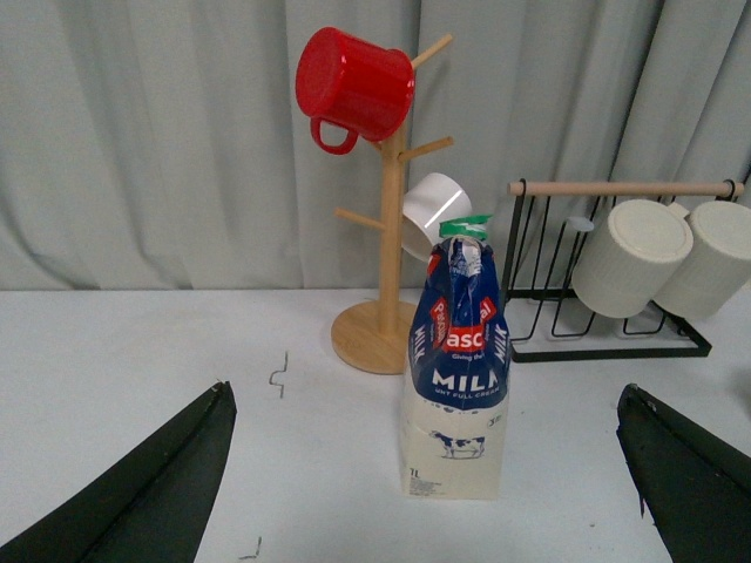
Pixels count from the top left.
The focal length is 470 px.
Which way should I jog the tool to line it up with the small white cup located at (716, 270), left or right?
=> right
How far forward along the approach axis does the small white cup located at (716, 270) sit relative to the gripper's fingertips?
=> 295 millimetres
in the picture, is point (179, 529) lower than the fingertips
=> yep
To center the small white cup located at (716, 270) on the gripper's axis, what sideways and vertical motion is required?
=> right: 301 millimetres, down: 127 millimetres
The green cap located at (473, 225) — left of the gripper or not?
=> nope
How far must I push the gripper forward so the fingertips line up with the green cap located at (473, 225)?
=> 192 millimetres
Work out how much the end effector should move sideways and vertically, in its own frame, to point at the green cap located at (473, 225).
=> right: 52 millimetres, down: 41 millimetres
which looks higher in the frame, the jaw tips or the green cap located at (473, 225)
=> the green cap located at (473, 225)
